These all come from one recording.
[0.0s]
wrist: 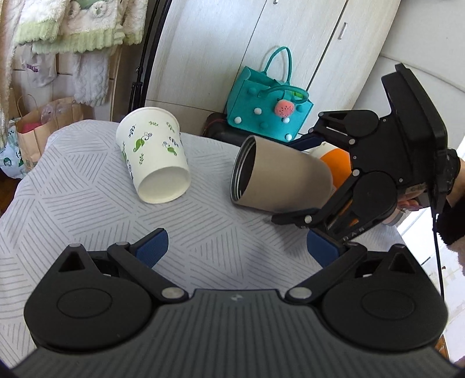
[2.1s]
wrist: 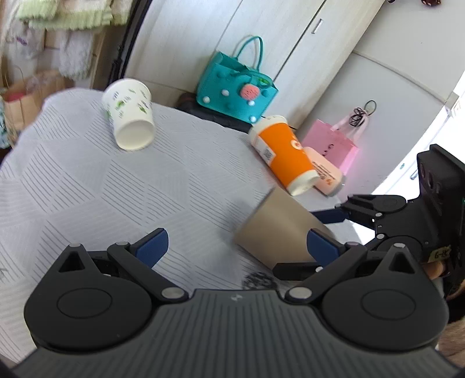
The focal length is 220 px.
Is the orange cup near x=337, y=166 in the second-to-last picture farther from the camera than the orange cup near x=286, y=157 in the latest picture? No
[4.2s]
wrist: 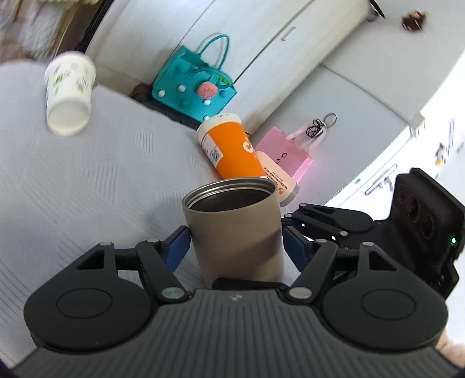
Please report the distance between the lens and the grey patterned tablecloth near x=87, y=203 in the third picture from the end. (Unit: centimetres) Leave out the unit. 16.6
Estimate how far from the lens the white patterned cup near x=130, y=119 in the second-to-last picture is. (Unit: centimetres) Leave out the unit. 22.4
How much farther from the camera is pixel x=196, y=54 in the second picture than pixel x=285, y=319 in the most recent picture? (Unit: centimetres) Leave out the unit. 77.8
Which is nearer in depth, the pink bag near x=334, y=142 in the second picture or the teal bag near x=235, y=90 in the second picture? teal bag
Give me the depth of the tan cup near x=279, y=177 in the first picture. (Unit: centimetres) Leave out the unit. 20.7
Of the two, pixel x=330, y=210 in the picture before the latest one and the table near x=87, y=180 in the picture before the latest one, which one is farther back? pixel x=330, y=210 in the picture before the latest one
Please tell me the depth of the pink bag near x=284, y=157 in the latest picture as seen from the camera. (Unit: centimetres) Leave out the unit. 103.5
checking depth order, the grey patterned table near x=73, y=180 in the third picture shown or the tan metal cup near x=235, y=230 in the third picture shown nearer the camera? tan metal cup
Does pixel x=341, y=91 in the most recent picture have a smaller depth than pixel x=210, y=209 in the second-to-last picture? No
